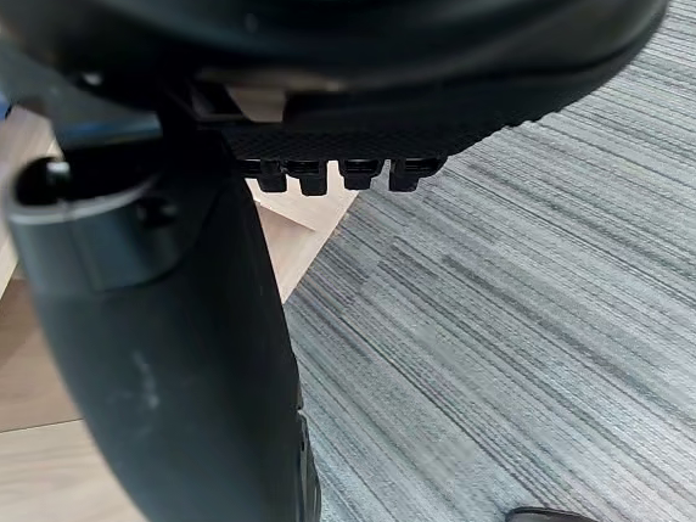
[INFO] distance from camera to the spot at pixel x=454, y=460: 57.8 centimetres.
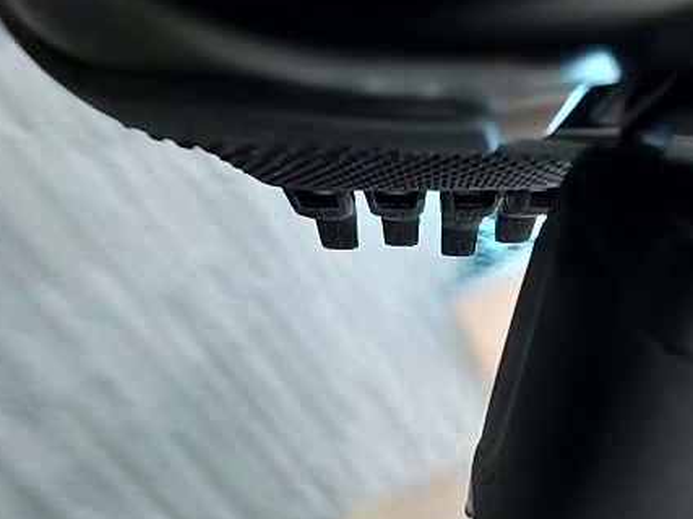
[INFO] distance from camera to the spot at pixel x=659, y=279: 4.2 centimetres.
